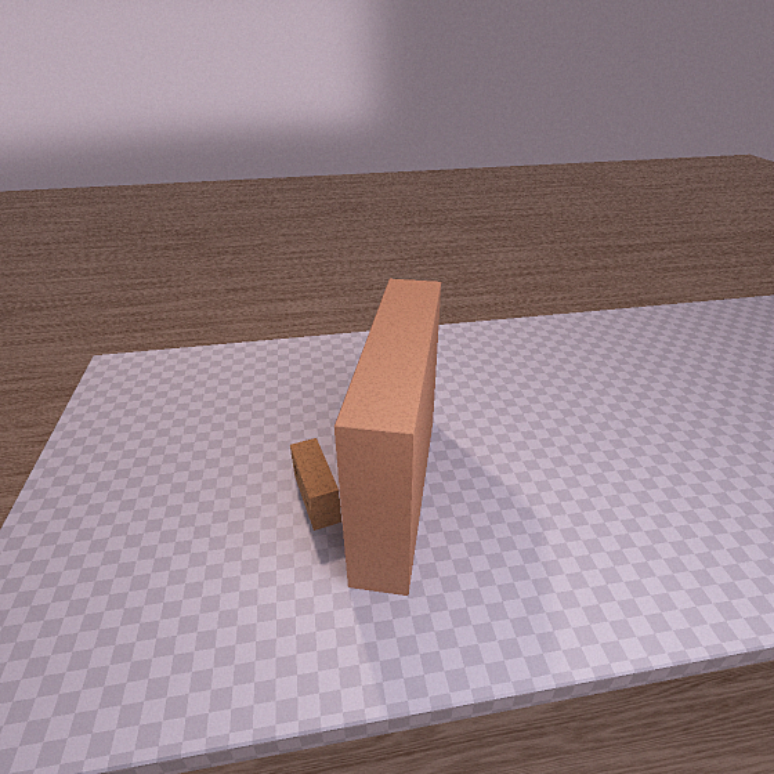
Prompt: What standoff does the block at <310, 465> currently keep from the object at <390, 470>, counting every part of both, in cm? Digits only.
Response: 2

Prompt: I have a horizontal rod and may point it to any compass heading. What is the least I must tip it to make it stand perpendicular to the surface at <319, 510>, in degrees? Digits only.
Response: 0

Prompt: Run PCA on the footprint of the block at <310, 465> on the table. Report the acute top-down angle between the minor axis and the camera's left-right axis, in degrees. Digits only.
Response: 21

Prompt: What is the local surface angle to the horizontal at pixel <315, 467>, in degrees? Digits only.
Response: 0

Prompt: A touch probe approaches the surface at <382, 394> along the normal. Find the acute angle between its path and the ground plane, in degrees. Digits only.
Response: 90

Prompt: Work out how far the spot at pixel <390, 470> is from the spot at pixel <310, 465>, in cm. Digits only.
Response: 18

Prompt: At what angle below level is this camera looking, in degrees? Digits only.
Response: 36

